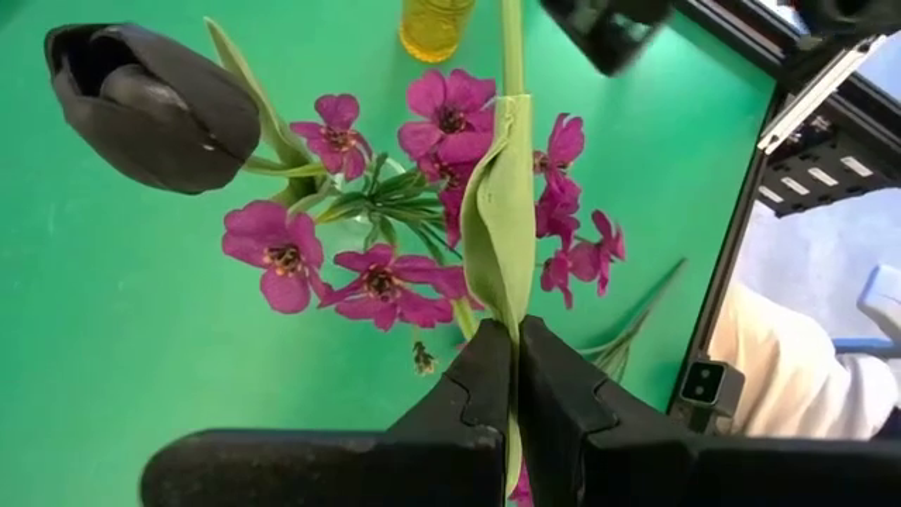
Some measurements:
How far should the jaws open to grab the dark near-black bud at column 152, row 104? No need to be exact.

It's about 3 centimeters across.

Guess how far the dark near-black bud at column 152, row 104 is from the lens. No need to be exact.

Close to 9 centimeters.

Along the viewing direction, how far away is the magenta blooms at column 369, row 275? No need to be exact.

13 centimeters or so.

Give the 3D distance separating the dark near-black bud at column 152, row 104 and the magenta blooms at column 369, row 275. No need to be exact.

Around 7 centimeters.

